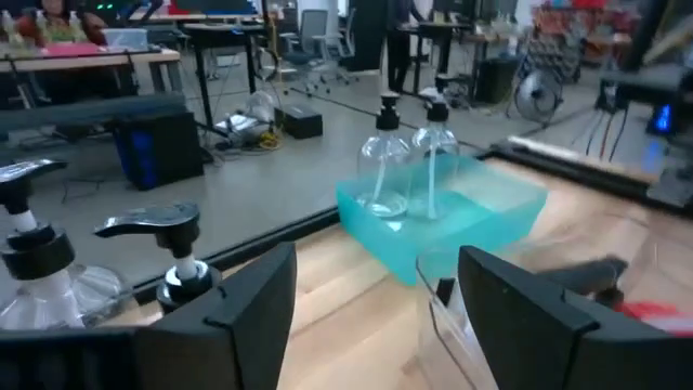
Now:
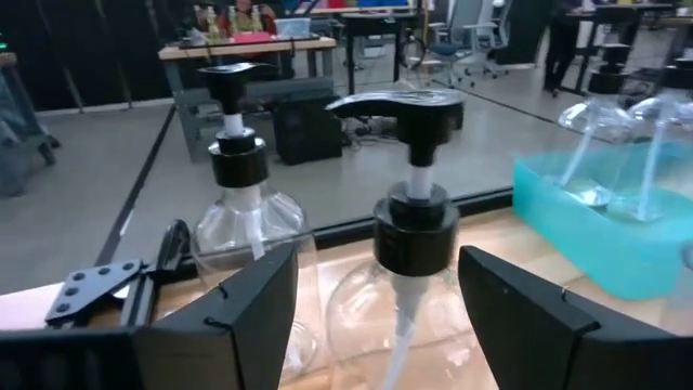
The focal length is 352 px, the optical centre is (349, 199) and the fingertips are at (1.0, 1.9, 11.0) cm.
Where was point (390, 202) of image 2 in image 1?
[167, 285]
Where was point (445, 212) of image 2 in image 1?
[212, 279]
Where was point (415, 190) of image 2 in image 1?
[182, 273]
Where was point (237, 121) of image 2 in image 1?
[29, 217]
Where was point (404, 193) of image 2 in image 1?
[177, 276]
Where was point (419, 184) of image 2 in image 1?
[184, 268]
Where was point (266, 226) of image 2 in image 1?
[82, 301]
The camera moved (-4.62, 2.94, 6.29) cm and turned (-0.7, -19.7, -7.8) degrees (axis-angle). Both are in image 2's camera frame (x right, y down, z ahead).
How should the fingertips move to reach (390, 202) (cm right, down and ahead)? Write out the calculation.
In image 1: (167, 285)
Lens distortion: small
With the camera's turn undone = (167, 285) rotated by (0.7, 19.7, 7.8) degrees = (293, 256)
Shift in x = 293 - 390 = -97 px
Pixels from centre = 293 - 349 = -56 px
Depth = (focal length * move right - pixels from centre * move ahead) / shift = (352 * (-4.62) - (-56) * 6.29) / (-97) = (-1626.24 - (-352.24)) / (-97) = -1274 / (-97) = 13.1 cm
Right of the camera = (x - centre x) * depth / focal length = (390 - 349) * 13.1 / 352 = 1.5 cm
Down from the camera = (y - centre y) * depth / focal length = (202 - 199) * 13.1 / 352 = 0.1 cm
From the fingertips = (right, down, depth) - fingertips = (1.5, 0.1, 13.1) - (1.0, 1.9, 11.0) = (0.5, -1.8, 2.1) cm
Between the fingers? no
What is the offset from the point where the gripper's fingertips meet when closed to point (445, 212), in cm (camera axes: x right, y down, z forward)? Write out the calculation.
In image 1: (212, 279)
Lens distortion: small
With the camera's turn undone = (212, 279) rotated by (0.7, 19.7, 7.8) degrees = (331, 259)
Shift in x = 331 - 445 = -114 px
Pixels from centre = 331 - 349 = -18 px
Depth = (focal length * move right - pixels from centre * move ahead) / shift = (352 * (-4.62) - (-18) * 6.29) / (-114) = (-1626.24 - (-113.22)) / (-114) = -1513.02 / (-114) = 13.3 cm
Right of the camera = (x - centre x) * depth / focal length = (445 - 349) * 13.3 / 352 = 3.6 cm
Down from the camera = (y - centre y) * depth / focal length = (212 - 199) * 13.3 / 352 = 0.5 cm
From the fingertips = (right, down, depth) - fingertips = (3.6, 0.5, 13.3) - (1.0, 1.9, 11.0) = (2.6, -1.4, 2.3) cm
Between the fingers? no
